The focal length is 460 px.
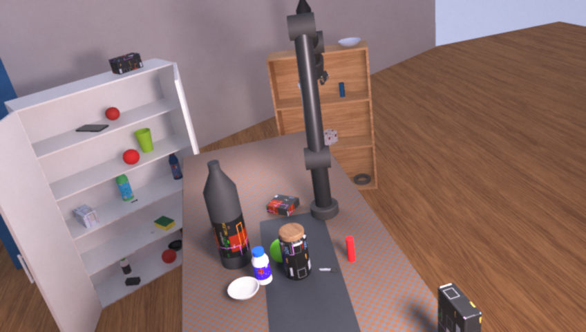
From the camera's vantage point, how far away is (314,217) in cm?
143.0

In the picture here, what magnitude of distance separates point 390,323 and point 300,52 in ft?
2.409

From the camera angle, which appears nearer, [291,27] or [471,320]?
[471,320]

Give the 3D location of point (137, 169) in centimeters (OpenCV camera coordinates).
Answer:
(-84.4, 2.1, 251.3)

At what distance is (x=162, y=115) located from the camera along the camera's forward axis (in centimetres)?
252.0

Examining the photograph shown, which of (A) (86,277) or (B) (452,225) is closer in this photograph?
(A) (86,277)

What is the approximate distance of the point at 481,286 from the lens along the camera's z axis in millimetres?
2125

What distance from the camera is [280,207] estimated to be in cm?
147.5

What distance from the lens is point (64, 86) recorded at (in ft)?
7.015

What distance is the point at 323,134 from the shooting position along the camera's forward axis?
1342 mm

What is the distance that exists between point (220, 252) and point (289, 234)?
9.31 inches

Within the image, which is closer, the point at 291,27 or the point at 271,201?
the point at 291,27

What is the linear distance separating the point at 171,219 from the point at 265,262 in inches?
58.98

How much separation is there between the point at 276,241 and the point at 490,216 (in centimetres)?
175.7

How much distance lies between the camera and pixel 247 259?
1.278 m

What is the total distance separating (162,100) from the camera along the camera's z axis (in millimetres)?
2461

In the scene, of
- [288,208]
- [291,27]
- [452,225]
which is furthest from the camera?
[452,225]

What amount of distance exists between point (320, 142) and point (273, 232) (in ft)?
1.019

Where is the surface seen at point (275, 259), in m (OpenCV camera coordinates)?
(-0.048, 0.253, 1.250)

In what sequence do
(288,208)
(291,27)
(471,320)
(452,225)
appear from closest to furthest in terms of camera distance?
(471,320) < (291,27) < (288,208) < (452,225)

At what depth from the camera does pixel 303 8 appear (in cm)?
260.5

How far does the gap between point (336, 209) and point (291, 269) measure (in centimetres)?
31.5

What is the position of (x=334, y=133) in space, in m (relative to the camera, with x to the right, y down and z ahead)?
(0.268, -0.206, 2.959)
